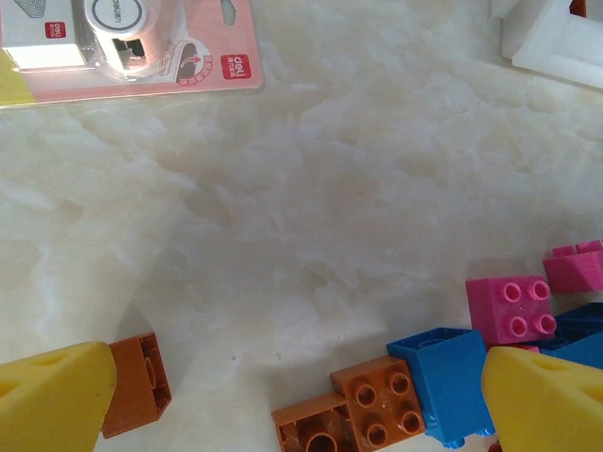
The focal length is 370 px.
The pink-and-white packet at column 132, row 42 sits 17.1 centimetres from the camera.
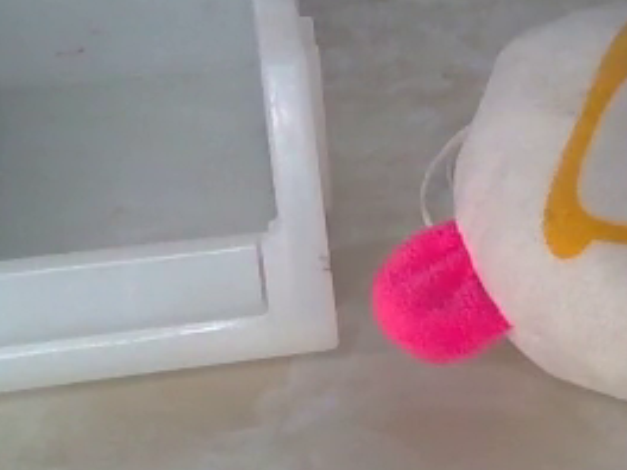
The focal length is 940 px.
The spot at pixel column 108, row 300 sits 21.9 centimetres from the camera.
